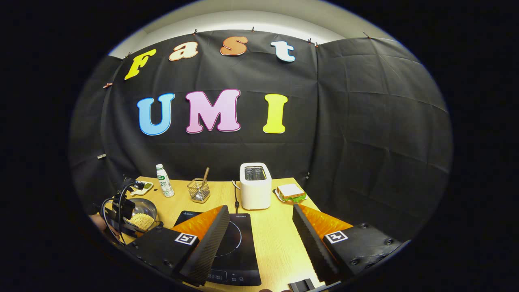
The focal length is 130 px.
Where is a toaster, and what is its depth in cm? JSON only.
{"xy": [254, 174], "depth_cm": 58.9}
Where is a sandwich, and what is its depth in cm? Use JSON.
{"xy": [289, 191], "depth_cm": 59.5}
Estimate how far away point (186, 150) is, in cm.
84.4
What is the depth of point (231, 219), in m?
0.417
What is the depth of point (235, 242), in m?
0.301
